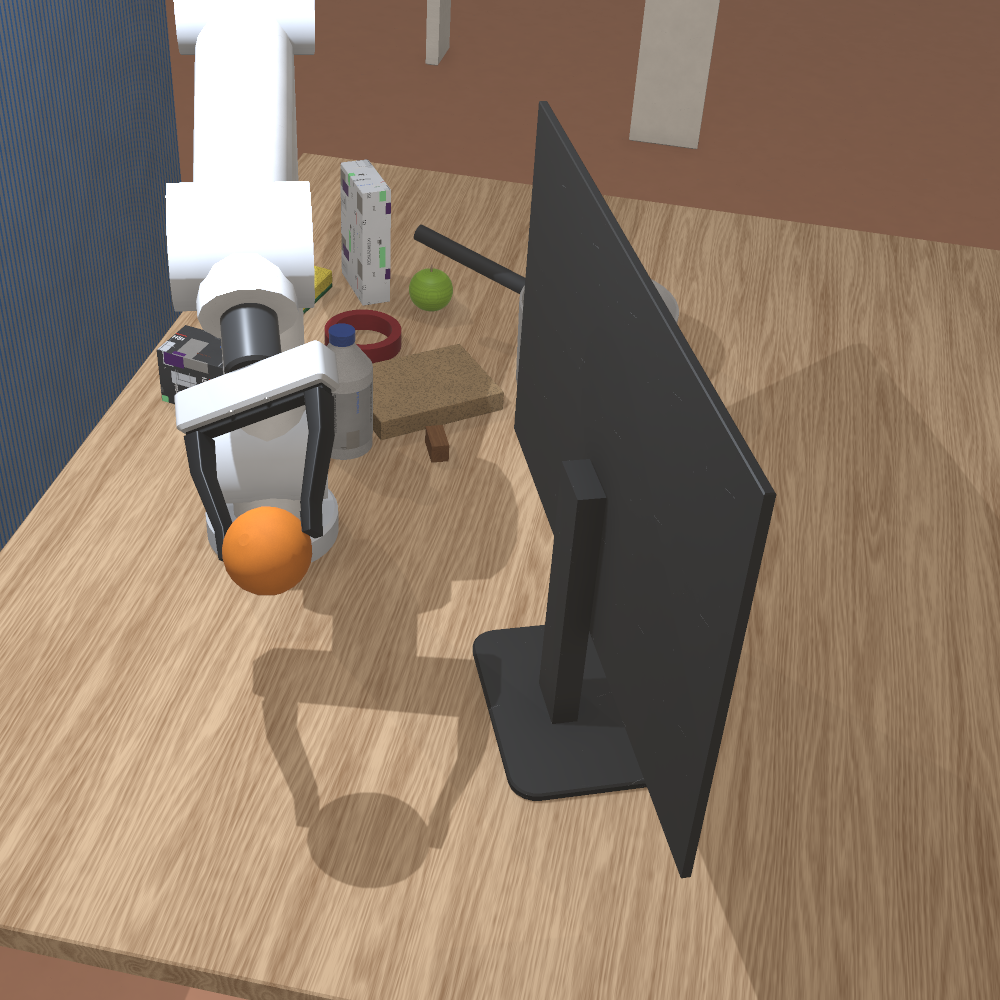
which one is more distant the box at (365, 231) or pixel (685, 440)
the box at (365, 231)
Is the camera closer to pixel (528, 654) than to the block at (437, 443)? Answer yes or no.
yes
Between the bottle at (351, 395) and pixel (630, 734), what's closest to the camera?
pixel (630, 734)
Distance of pixel (564, 771) from the lens?
1.29 meters
